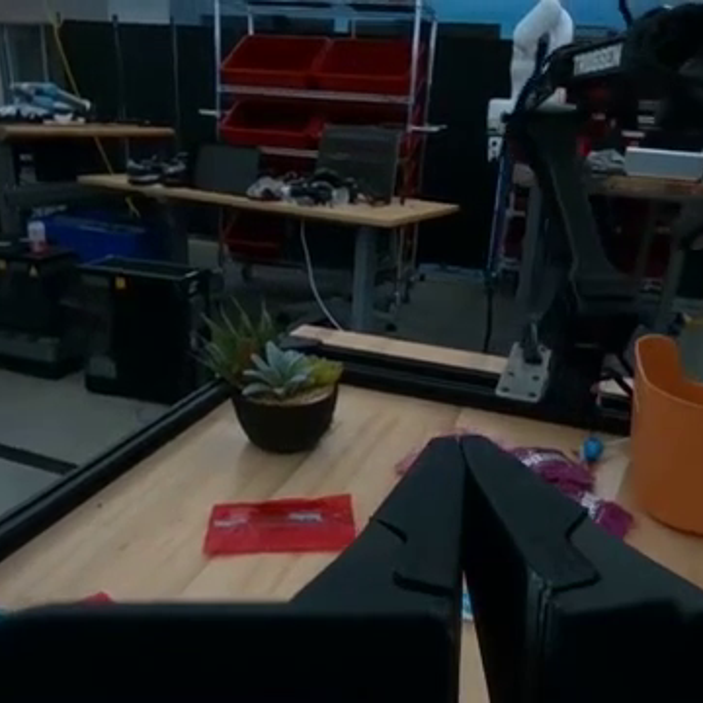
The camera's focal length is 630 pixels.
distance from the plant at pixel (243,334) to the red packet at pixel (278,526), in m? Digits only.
0.184
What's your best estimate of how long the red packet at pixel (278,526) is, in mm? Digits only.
109
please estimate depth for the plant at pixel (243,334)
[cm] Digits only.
58.0
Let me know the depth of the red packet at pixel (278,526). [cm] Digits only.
48.6
